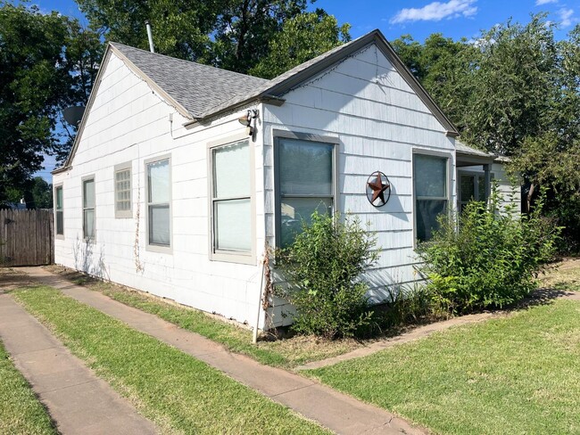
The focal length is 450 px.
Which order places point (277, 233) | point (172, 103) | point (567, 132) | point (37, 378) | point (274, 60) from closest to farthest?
point (37, 378) < point (277, 233) < point (172, 103) < point (567, 132) < point (274, 60)

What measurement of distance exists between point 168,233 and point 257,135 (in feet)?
10.5

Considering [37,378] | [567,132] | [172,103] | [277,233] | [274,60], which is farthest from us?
[274,60]

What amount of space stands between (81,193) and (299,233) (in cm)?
816

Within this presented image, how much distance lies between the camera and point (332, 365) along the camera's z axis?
4723mm

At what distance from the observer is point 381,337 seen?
19.2 ft

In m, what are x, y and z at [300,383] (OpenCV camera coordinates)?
(0.10, 1.59, 4.31)

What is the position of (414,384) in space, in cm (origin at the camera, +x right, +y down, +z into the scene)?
(114, 154, 414)

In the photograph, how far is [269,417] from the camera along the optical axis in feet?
11.6

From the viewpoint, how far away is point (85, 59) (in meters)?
22.5

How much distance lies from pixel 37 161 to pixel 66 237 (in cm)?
1164

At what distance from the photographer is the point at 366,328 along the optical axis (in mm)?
5965

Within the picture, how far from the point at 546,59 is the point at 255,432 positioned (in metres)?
15.6

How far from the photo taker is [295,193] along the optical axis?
5926 mm

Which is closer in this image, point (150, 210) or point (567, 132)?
point (150, 210)

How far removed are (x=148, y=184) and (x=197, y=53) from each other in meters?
14.0

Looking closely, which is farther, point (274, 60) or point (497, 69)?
point (274, 60)

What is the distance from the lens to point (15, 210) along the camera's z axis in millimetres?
14742

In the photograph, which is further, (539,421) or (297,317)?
(297,317)

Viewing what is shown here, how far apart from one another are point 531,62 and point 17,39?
20207mm

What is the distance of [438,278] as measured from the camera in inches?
270

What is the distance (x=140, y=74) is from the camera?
881 centimetres

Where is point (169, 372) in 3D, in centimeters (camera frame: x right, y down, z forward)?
(-123, 158, 459)
